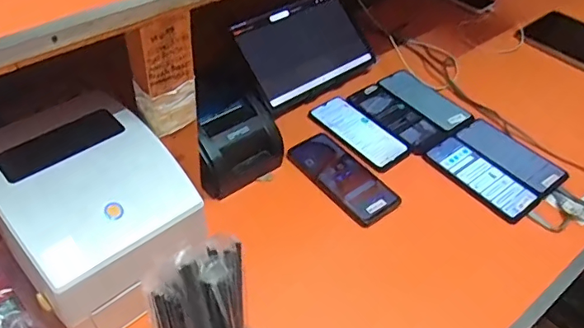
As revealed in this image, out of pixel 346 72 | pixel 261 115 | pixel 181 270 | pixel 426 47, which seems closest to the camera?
pixel 181 270

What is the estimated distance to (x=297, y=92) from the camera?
33.74 inches

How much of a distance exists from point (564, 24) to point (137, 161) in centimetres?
110.3

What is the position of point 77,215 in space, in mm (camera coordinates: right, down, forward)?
(-205, 49, 468)

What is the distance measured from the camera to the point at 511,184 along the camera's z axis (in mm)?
763

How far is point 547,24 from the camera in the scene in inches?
49.78

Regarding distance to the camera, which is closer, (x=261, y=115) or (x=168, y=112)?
(x=168, y=112)

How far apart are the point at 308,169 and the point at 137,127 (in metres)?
0.285

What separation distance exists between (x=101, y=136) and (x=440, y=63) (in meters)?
0.680

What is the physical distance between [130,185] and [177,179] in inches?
1.87

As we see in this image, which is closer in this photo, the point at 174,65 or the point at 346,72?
the point at 174,65

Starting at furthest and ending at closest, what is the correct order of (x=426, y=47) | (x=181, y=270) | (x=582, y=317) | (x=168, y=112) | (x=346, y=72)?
(x=582, y=317) → (x=426, y=47) → (x=346, y=72) → (x=168, y=112) → (x=181, y=270)

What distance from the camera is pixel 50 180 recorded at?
0.480 m

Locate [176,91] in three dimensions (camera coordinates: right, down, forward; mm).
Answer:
(-125, -78, 538)

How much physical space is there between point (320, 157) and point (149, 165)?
315 millimetres

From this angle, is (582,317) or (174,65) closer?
(174,65)

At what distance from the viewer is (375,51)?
0.950 metres

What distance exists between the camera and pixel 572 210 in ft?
2.451

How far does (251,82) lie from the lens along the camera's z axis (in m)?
0.787

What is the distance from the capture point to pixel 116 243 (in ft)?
1.527

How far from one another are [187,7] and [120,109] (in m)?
0.149

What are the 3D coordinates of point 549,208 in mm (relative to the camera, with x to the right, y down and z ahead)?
(369, 64, 744)

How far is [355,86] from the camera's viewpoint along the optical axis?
0.886 m
